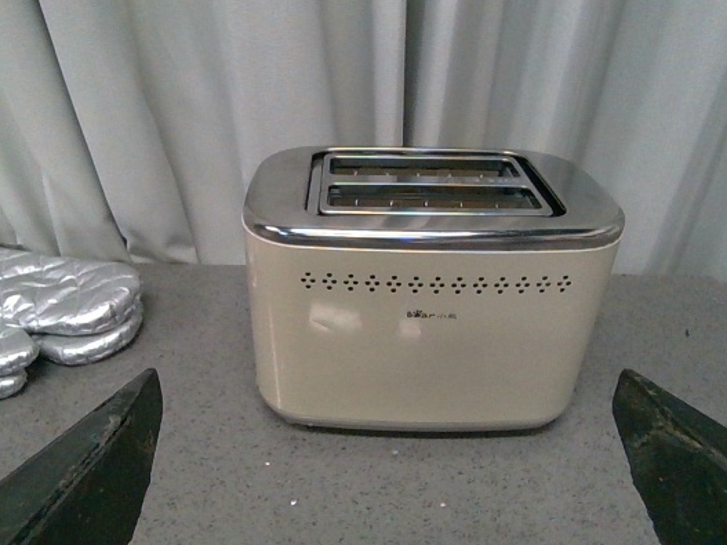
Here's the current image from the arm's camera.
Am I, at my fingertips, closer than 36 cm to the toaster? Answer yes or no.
yes
